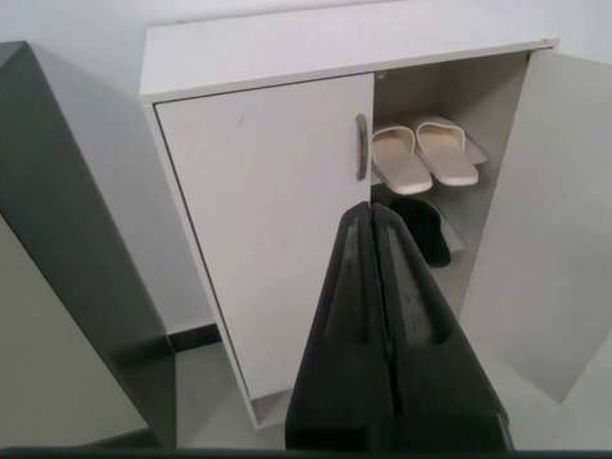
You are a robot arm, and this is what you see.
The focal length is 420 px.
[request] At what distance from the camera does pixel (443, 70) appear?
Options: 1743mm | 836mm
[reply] 836mm
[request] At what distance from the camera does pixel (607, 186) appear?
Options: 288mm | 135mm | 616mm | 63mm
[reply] 616mm
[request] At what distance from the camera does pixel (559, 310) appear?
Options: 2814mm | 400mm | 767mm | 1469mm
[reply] 767mm
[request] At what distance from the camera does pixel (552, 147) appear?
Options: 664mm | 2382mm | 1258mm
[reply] 664mm
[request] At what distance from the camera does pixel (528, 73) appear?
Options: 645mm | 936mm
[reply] 645mm
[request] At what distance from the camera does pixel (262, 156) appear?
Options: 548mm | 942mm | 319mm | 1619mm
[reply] 548mm
